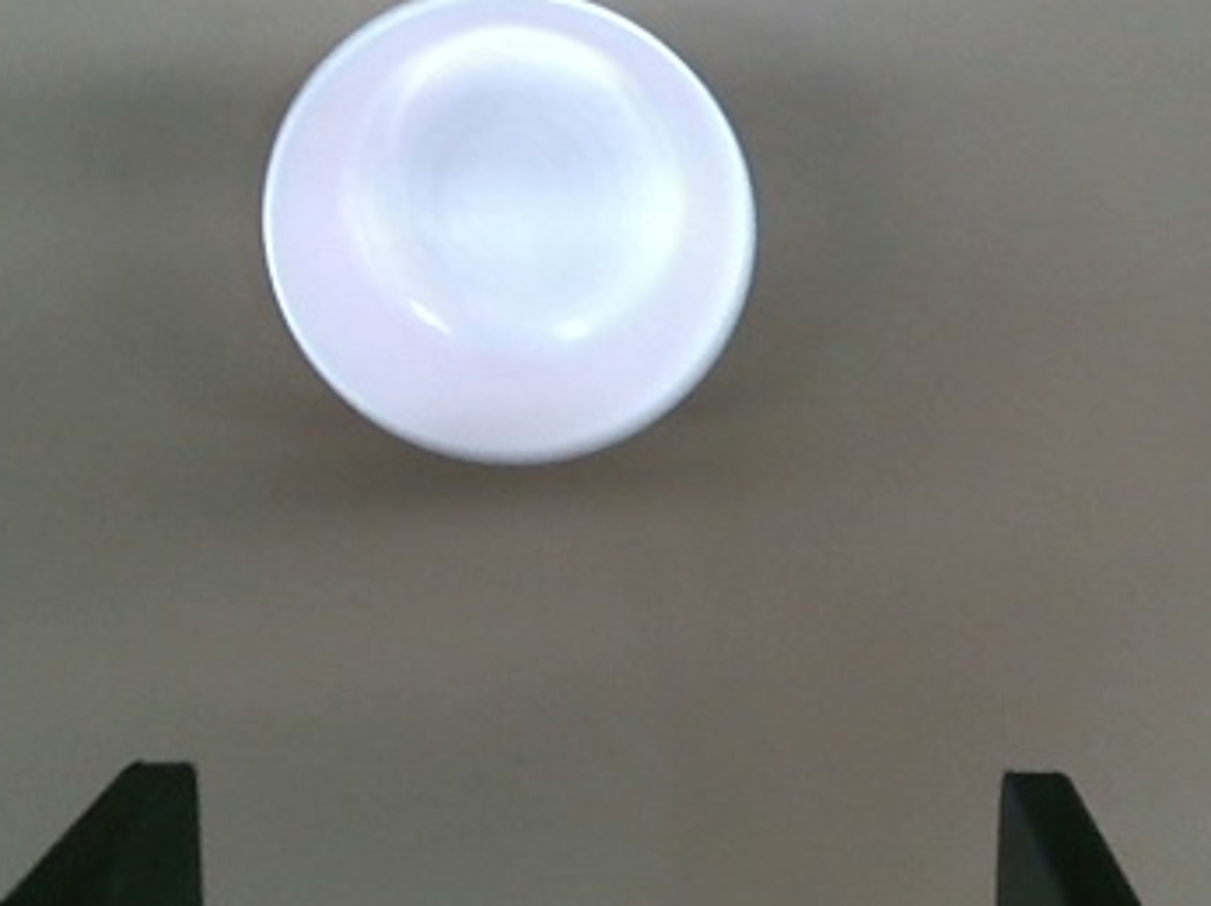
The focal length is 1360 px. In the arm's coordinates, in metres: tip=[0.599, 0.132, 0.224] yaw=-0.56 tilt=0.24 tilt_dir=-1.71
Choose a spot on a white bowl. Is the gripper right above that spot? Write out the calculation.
White bowl: at (512, 215)
Where the gripper would land: (571, 262)
Offset right in the image ≈ -0.016 m
Offset up in the image ≈ 0.014 m
Image right, in the arm's axes = (cos(yaw), sin(yaw)) = (cos(-0.56), sin(-0.56)) = (0.847, -0.531)
Image up, in the arm's axes = (-sin(yaw), cos(yaw)) = (0.531, 0.847)
Move = offset right × image right + offset up × image up = -0.016 × (0.847, -0.531) + 0.014 × (0.531, 0.847) = (-0.006, 0.020) m
Goal = tip + move = (0.599, 0.132) + (-0.006, 0.020) = (0.593, 0.152) m
Distance to move = √((-0.006)² + 0.020²) = 0.021 m
Lined up (within 0.02 m)? 0.021 ≥ 0.02, so no
